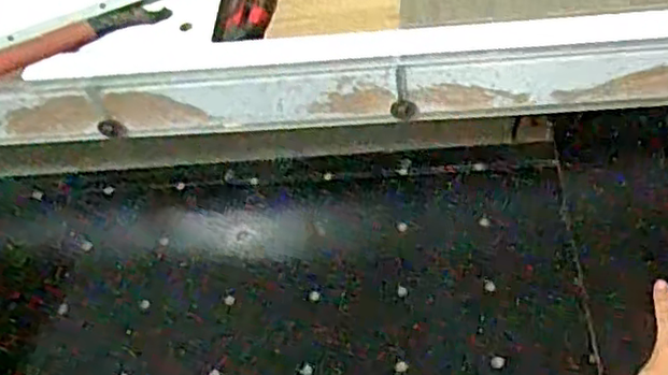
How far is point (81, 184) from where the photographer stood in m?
0.79

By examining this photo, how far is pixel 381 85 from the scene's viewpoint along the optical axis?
68.4 cm

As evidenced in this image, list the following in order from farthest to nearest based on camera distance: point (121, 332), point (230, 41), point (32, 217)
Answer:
point (32, 217), point (230, 41), point (121, 332)

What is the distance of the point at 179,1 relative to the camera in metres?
0.77

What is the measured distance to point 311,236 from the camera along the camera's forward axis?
738 mm

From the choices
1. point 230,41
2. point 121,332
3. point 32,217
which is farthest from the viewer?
point 32,217

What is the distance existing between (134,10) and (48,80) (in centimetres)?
11.1

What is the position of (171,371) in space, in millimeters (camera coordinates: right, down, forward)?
(-137, 157, 632)

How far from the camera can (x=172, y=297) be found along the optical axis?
26.17 inches

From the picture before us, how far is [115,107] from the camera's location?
0.74 m

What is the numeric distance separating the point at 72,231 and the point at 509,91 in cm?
47.7

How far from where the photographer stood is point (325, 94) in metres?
0.69

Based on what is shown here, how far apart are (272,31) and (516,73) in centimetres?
24.2

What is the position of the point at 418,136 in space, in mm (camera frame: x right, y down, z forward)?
(90, -53, 752)

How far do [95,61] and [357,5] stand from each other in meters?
0.26

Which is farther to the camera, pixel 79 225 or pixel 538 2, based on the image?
pixel 79 225

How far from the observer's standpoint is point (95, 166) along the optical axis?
0.78 meters

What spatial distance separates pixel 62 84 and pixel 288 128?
21.8 centimetres

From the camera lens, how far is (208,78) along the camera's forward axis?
706 mm

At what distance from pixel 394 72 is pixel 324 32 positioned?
0.09 m

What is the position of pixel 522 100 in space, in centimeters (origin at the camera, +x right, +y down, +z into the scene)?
(18.1, -8.4, 68.0)

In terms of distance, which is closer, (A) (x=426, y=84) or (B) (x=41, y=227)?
(A) (x=426, y=84)
